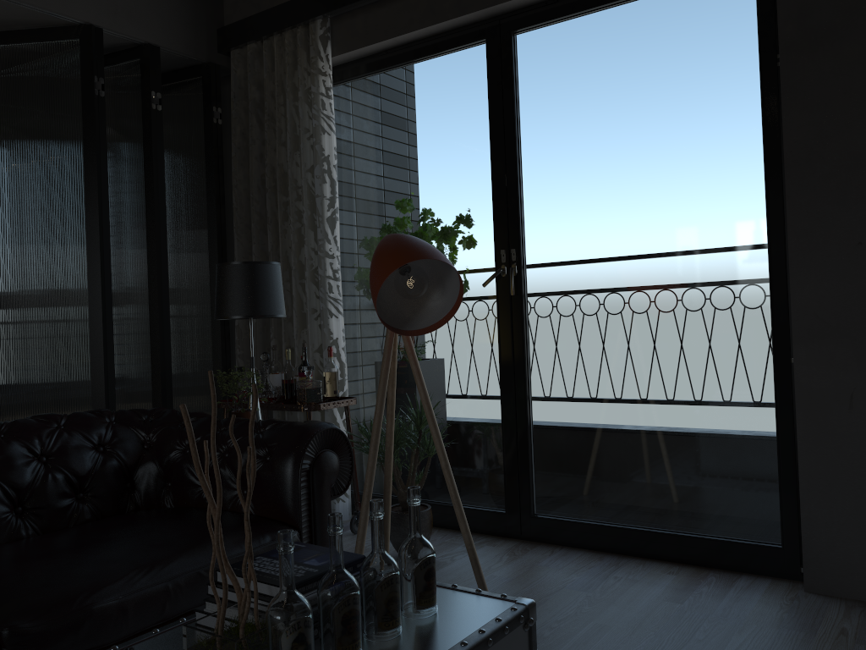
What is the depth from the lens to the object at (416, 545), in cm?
171.4
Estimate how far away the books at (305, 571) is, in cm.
173.8
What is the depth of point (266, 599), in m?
1.718
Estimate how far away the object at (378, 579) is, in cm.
160.3
